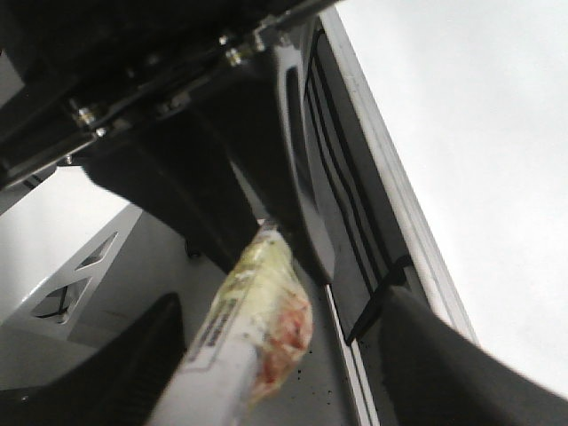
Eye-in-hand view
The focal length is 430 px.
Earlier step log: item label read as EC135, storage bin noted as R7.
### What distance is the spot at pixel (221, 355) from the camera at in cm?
7.5

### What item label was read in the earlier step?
The item label was EC135.

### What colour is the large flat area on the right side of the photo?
It is white.

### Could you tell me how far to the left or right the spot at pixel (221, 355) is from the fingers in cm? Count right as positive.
-1.3

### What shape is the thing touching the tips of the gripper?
It is long and narrow, like a slim stick or tube.

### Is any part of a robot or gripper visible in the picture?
Yes, it is.

